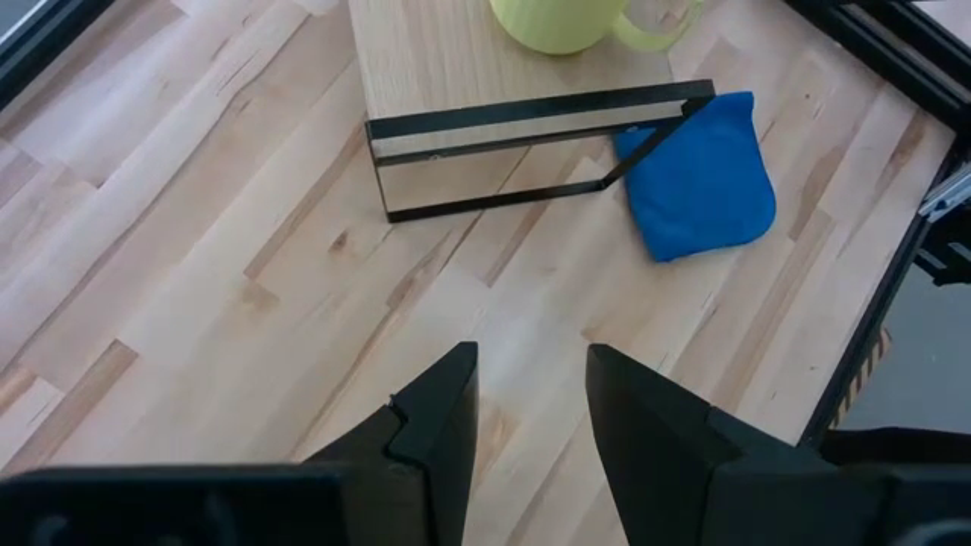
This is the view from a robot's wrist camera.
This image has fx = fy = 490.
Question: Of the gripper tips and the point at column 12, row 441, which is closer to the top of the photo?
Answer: The gripper tips are nearer the top of the photo than the point at column 12, row 441.

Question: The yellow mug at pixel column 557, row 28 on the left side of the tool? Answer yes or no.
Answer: No

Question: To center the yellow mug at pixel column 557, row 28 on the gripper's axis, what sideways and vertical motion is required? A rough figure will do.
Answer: Shift 3 cm right and 9 cm up.

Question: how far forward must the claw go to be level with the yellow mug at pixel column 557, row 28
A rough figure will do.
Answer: I'd say 20 cm.

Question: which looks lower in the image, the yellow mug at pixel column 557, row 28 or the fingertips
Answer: In the image, the fingertips appear lower than the yellow mug at pixel column 557, row 28.

